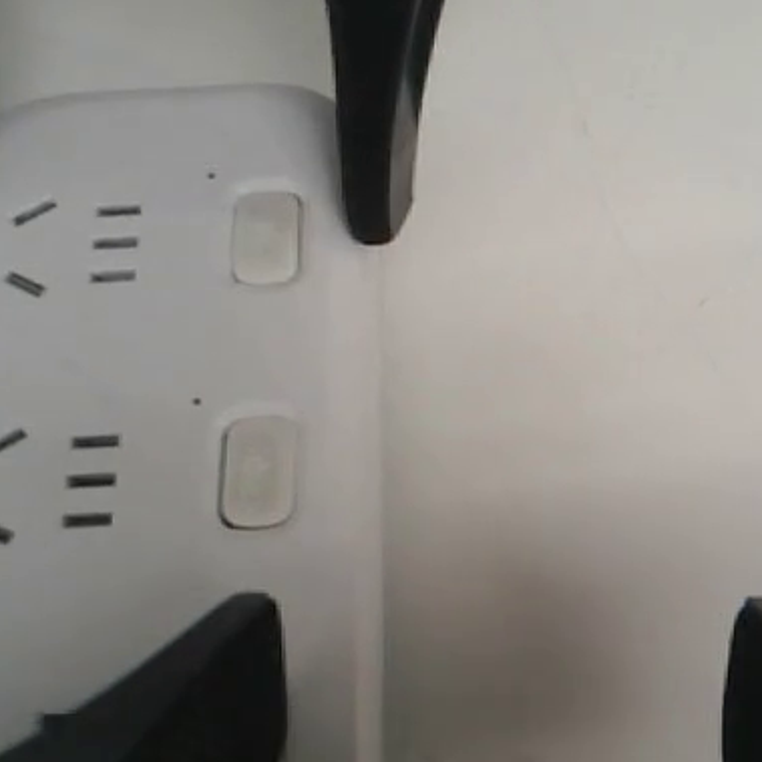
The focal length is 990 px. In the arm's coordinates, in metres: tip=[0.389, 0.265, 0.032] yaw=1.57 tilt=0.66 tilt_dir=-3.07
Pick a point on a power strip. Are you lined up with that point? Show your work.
Power strip: pixel (147, 447)
Going straight down, the gripper lands at: (510, 728)
Error right in the picture ≈ -0.057 m
Error up in the picture ≈ 0.041 m
Picture right, in the arm's axes = (cos(yaw), sin(yaw)) = (cos(1.57), sin(1.57)) = (0.001, 1.000)
Picture up, in the arm's axes = (-sin(yaw), cos(yaw)) = (-1.000, 0.001)
Move = error right · picture right + error up · picture up = -0.057 · (0.001, 1.000) + 0.041 · (-1.000, 0.001) = (-0.041, -0.057) m
New position = tip + move = (0.389, 0.265) + (-0.041, -0.057) = (0.348, 0.208) m
Distance to move = √((-0.041)² + (-0.057)²) = 0.070 m
Lined up (within 0.02 m)? 0.070 ≥ 0.02, so no
